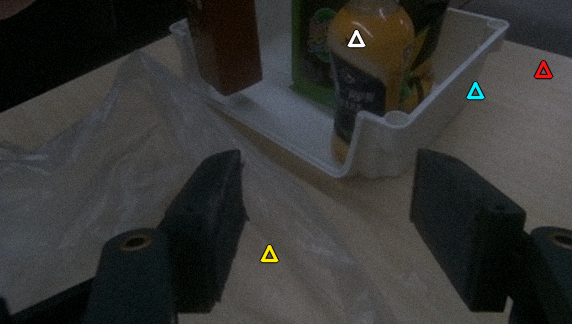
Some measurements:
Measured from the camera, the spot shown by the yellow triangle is 10.8 inches away.
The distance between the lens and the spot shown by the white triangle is 9.0 inches.
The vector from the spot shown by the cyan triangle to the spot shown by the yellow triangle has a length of 11.1 inches.
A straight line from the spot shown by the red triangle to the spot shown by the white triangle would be 11.7 inches long.
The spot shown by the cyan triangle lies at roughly 14.8 inches from the camera.
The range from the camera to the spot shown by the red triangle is 15.4 inches.
